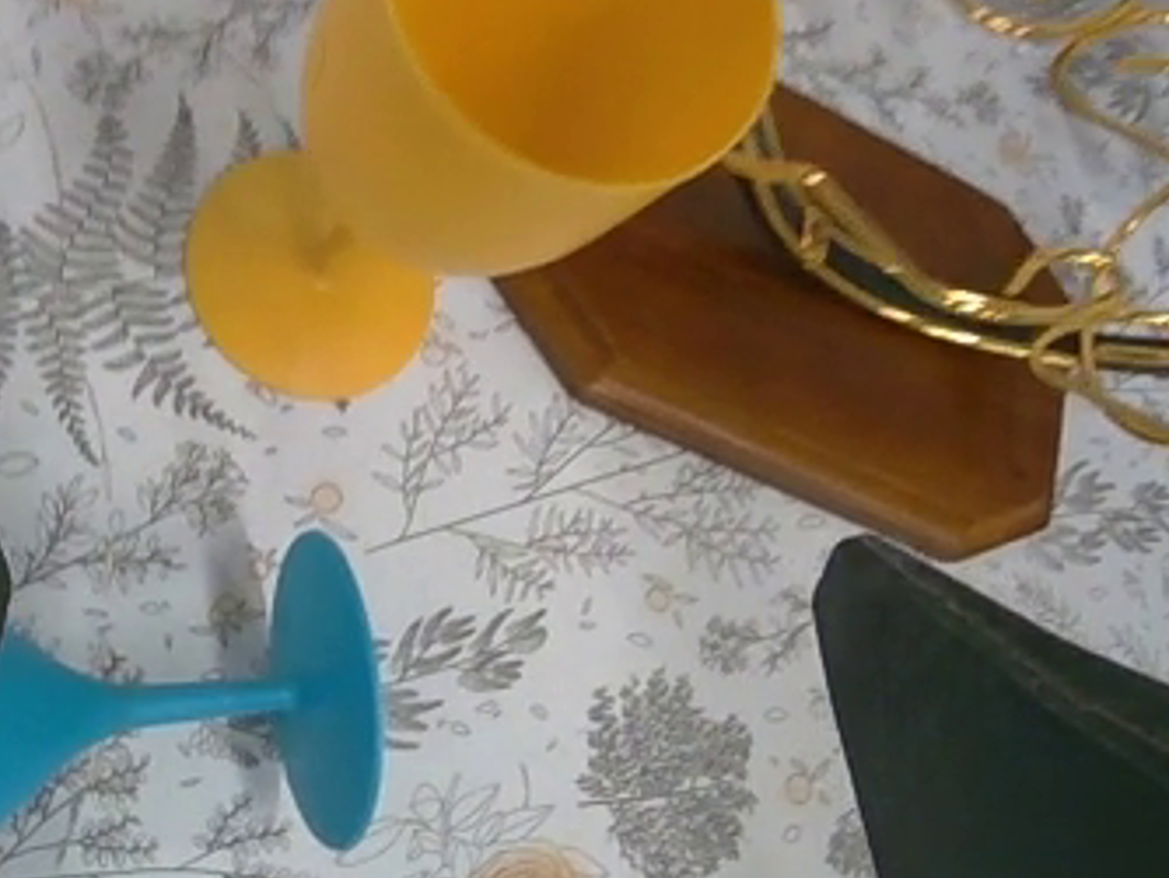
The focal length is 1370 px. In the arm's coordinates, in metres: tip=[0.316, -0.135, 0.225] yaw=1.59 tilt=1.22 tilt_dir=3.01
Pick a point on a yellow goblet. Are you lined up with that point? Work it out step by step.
Yellow goblet: at (547, 15)
Where the gripper would land if it went straight down: (99, 694)
Offset right in the picture ≈ 0.070 m
Offset up in the picture ≈ 0.141 m
Picture right, in the arm's axes = (cos(yaw), sin(yaw)) = (cos(1.59), sin(1.59)) = (-0.019, 1.000)
Picture up, in the arm's axes = (-sin(yaw), cos(yaw)) = (-1.000, -0.019)
Move = offset right × picture right + offset up × picture up = 0.070 × (-0.019, 1.000) + 0.141 × (-1.000, -0.019) = (-0.142, 0.067) m
Target = tip + move = (0.316, -0.135) + (-0.142, 0.067) = (0.174, -0.068) m
Distance to move = √((-0.142)² + 0.067²) = 0.157 m
Lined up (within 0.02 m)? 0.157 ≥ 0.02, so no
